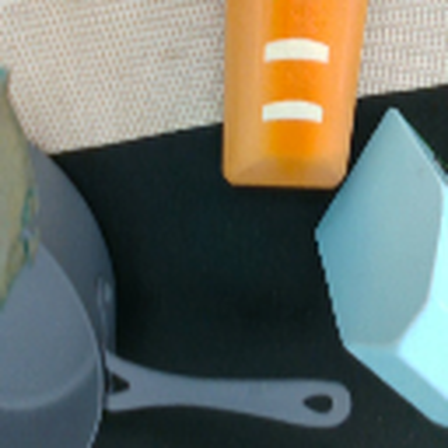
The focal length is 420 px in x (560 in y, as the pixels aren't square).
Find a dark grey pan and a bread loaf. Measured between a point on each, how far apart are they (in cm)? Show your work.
Dark grey pan: pixel (43, 341), depth: about 19.7 cm
Bread loaf: pixel (295, 89), depth: about 14.5 cm
Difference in the image plane: about 13.0 cm
Depth difference = 19.7 - 14.5 = 5.2 cm
Straight-line distance = sqrt(difference in the image plane^2 + depth difference^2) = sqrt(13.0^2 + 5.2^2) = 14.0 cm
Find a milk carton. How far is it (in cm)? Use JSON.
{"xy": [393, 264], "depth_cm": 14.1}
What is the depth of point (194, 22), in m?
0.16
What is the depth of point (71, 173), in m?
0.18
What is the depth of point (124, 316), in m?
0.20
